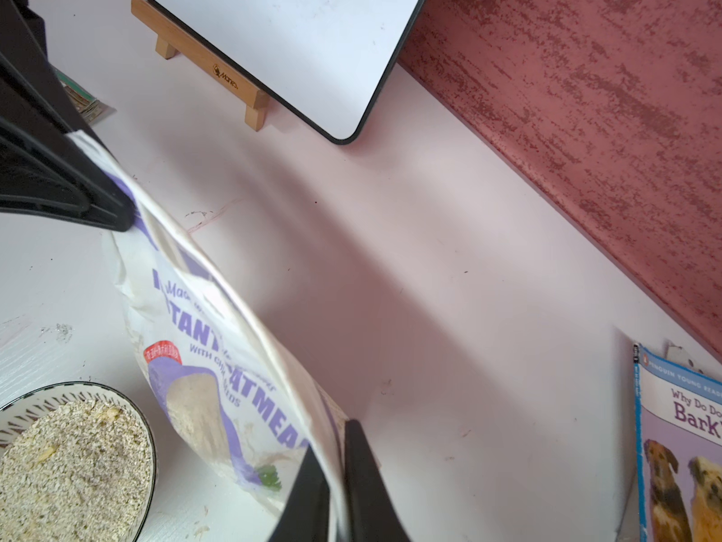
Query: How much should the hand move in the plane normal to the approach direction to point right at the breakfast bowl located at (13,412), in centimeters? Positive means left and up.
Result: (19.9, -7.2)
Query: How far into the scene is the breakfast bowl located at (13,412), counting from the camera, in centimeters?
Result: 18.7
